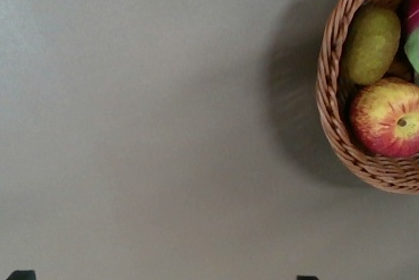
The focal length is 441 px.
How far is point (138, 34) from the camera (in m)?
0.40
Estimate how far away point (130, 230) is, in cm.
45.5
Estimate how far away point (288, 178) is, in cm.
46.8
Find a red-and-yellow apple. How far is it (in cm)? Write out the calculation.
Location: (394, 117)
Edges: (378, 82), (411, 155)
Size in the image = √((411 - 378)² + (155 - 82)²) = 80 px
Real size ≈ 7.2 cm
Distance from the camera = focal length × real size / size in the image = 441 × 7.2 / 80 = 39.7 cm
